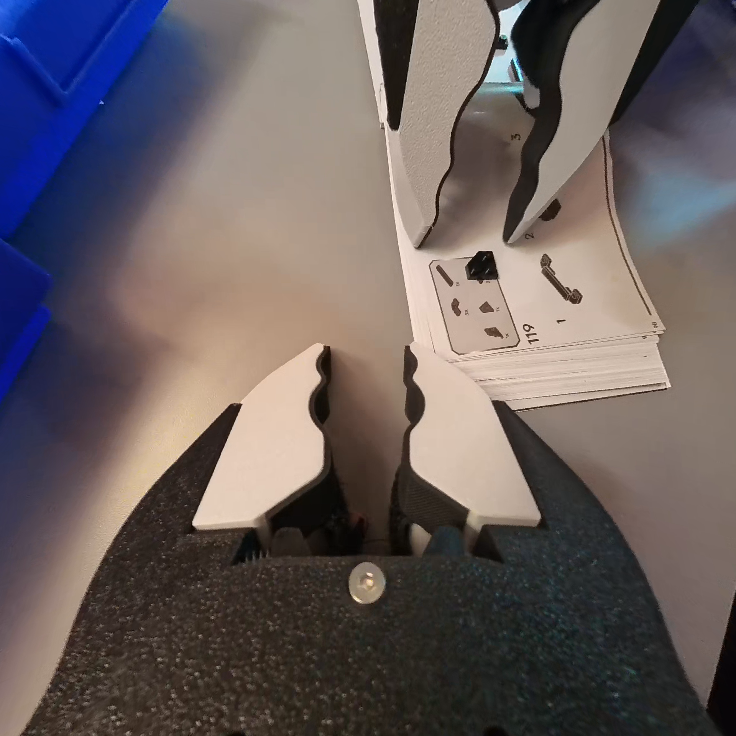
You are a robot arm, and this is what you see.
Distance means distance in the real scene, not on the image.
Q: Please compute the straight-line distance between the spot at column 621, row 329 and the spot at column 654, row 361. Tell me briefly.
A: That's roughly 2.4cm.
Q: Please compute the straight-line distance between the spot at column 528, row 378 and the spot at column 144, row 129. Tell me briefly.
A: That's roughly 24.5cm.
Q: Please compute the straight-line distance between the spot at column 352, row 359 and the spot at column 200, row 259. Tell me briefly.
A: That's roughly 9.0cm.
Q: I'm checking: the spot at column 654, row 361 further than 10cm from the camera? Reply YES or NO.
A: YES
